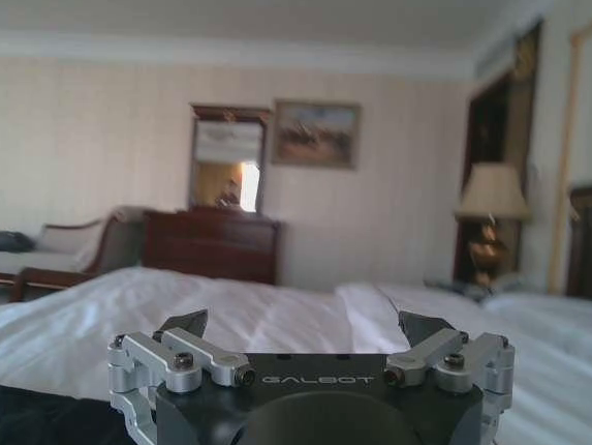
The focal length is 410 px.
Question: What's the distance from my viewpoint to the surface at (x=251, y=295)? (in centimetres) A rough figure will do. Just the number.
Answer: 155

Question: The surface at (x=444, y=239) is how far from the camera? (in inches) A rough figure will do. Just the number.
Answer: 145

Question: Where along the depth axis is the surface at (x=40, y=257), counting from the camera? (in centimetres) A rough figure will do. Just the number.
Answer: 328

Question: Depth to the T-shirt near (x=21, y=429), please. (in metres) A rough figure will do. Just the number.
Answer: 0.52

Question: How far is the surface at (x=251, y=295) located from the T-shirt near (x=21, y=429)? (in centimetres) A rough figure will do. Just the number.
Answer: 105

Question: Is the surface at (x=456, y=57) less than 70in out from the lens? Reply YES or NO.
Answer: NO

